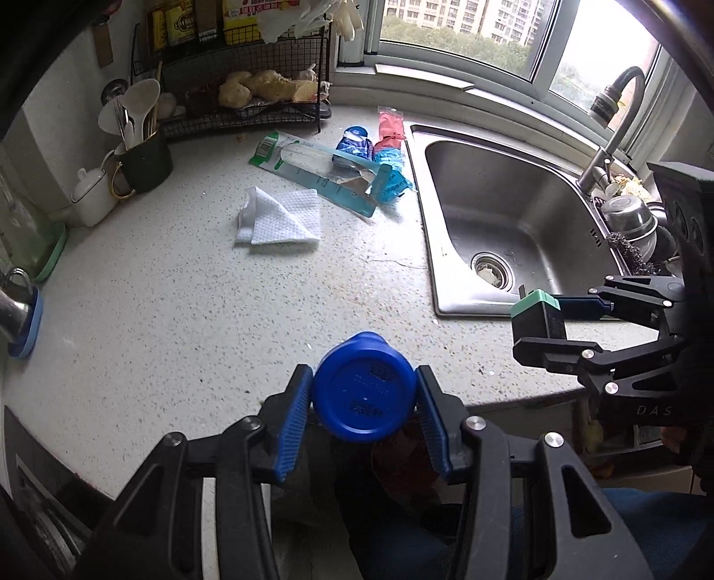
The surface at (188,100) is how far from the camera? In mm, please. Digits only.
335
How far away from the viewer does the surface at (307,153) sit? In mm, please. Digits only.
329
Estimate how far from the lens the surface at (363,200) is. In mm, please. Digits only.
301
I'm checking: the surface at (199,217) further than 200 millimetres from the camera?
Yes.
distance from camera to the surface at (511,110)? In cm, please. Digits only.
44.6
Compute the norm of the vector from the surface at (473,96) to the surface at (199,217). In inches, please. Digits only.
22.9
